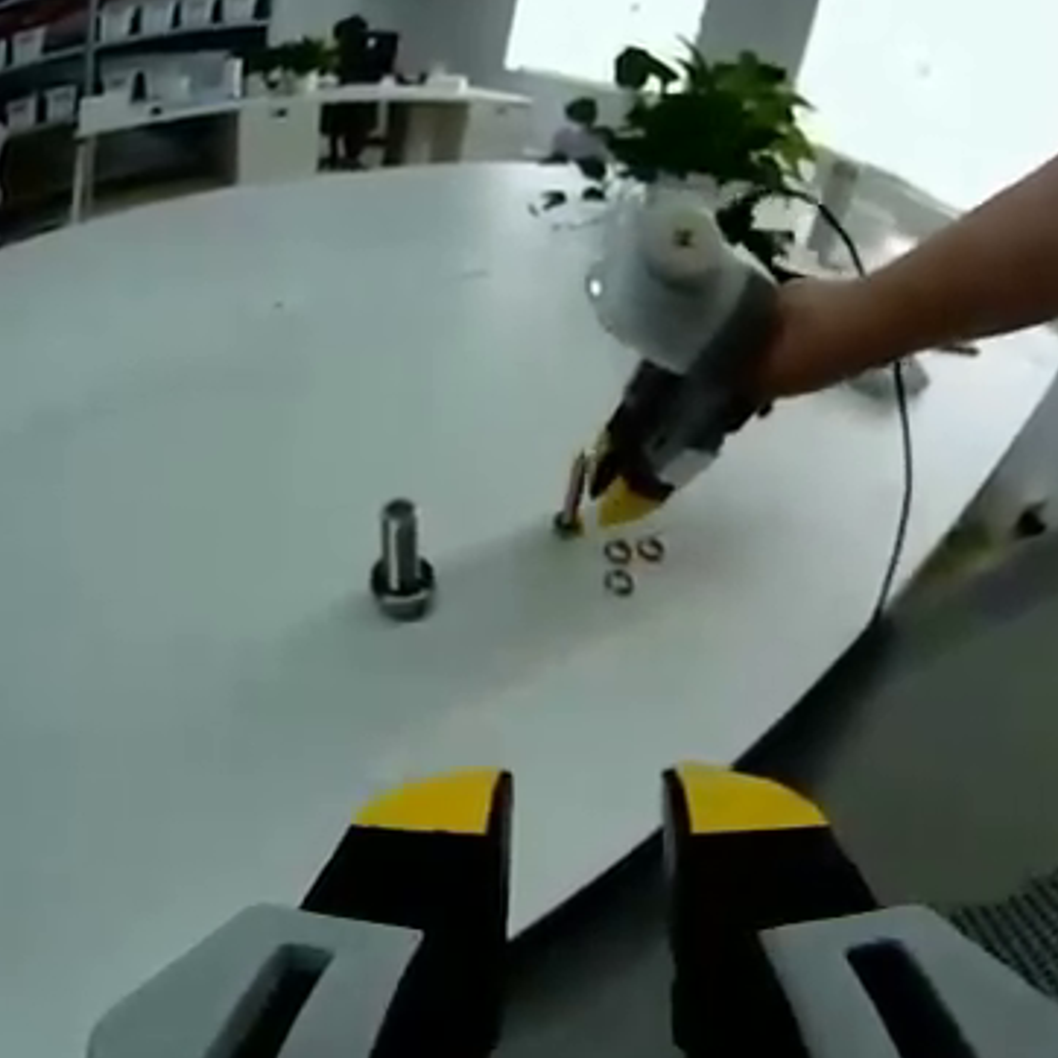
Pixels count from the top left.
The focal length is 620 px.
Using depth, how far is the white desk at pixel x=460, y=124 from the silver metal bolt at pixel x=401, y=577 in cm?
Approx. 355 cm.

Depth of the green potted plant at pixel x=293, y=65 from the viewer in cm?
Approx. 250 cm.

